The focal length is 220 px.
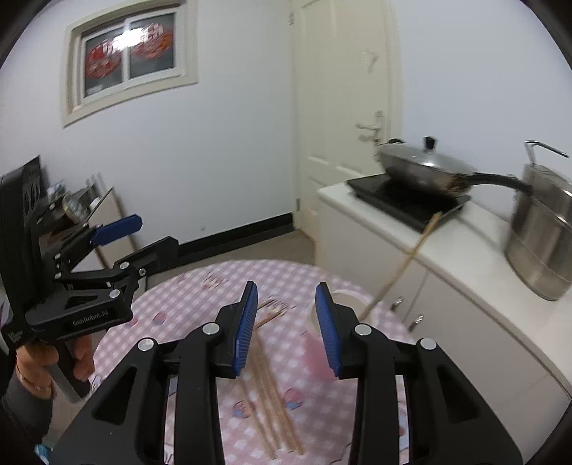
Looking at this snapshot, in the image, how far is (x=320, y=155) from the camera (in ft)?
4.497

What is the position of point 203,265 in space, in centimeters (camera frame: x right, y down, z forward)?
(-61.5, 24.6, 157.5)

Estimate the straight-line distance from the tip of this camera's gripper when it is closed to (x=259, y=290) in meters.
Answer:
0.295

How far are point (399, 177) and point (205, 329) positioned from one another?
570mm

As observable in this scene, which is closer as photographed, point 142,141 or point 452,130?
point 452,130

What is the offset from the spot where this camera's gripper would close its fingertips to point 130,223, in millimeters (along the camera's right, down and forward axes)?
(-159, -47, 57)

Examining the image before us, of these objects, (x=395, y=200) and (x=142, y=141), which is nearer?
(x=395, y=200)

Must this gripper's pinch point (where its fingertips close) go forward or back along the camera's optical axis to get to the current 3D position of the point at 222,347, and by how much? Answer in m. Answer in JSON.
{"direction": "back", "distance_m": 0.056}

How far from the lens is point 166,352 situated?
0.069 meters

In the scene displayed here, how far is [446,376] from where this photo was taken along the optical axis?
0.159ft

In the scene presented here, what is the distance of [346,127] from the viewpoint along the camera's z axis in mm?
1079

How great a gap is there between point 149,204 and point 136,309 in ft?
4.171

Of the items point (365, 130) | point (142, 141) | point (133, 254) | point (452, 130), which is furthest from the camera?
point (142, 141)

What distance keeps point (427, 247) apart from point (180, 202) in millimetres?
1541

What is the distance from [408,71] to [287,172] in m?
1.241

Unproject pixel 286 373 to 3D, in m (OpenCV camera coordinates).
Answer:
(0.002, 0.197, 0.265)

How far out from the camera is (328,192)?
640 millimetres

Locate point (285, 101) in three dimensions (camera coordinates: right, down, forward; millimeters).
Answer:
(6, -984, 1443)

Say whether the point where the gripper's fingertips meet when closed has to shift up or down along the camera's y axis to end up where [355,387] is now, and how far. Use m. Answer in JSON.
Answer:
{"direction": "down", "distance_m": 0.173}

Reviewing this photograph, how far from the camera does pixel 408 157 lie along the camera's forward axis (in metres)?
0.458

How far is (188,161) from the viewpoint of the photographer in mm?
1374

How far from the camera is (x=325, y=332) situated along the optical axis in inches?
3.65

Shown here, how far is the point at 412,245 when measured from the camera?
0.398 metres

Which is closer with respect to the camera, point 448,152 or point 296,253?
point 448,152

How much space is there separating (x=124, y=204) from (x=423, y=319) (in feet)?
5.708

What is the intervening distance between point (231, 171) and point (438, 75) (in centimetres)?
142.0

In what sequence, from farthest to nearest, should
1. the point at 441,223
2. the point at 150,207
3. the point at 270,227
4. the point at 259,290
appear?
the point at 270,227, the point at 150,207, the point at 441,223, the point at 259,290
